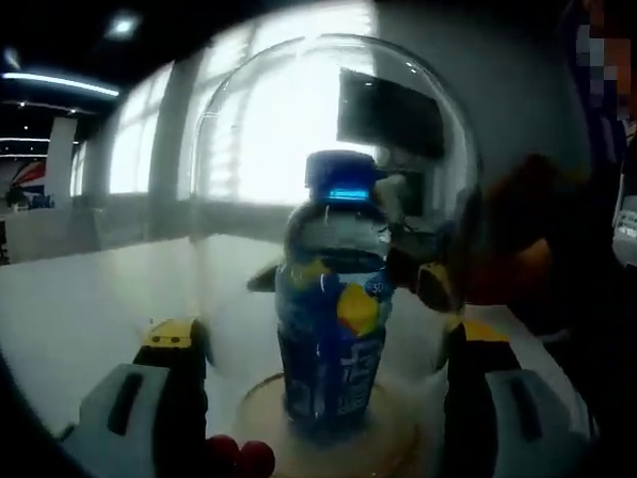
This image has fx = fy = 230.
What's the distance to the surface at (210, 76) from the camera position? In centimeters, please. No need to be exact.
Around 151 centimeters.

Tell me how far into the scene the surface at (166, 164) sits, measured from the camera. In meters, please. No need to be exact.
Around 1.79 meters.

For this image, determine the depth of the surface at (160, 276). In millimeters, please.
Around 491 millimeters.

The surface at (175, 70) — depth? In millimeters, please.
Around 1709 millimeters.

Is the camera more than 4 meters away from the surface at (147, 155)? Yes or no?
No.

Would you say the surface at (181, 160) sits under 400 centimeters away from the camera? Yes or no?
Yes.

